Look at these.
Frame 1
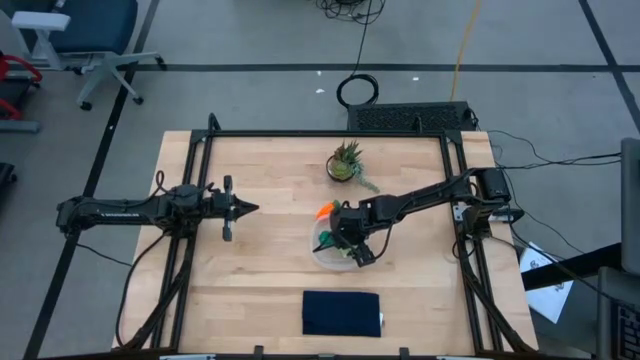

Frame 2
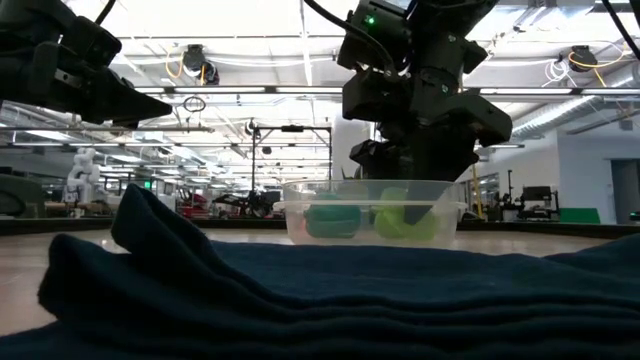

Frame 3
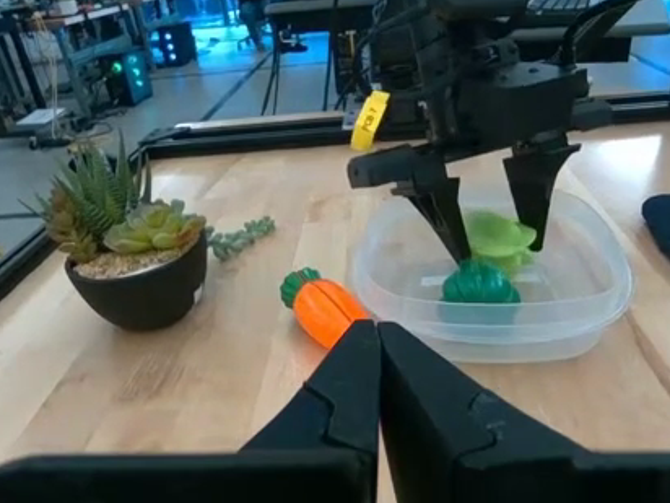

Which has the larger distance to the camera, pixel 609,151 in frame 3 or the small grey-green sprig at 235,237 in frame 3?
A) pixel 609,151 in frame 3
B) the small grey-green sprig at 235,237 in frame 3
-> A
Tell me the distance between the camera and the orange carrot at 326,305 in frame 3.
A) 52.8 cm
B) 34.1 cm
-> B
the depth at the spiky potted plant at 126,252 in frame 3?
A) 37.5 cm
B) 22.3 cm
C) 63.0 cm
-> A
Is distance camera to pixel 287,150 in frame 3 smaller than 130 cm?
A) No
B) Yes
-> B
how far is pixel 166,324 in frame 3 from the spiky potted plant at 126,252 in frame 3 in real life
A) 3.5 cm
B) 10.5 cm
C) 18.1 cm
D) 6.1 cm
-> D
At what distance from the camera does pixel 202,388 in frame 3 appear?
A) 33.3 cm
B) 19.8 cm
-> A
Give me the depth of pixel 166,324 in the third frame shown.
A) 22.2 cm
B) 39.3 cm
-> B
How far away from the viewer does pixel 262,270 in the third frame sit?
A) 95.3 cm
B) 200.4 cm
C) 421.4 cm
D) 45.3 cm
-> D
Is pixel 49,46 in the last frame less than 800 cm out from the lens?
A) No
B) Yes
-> B
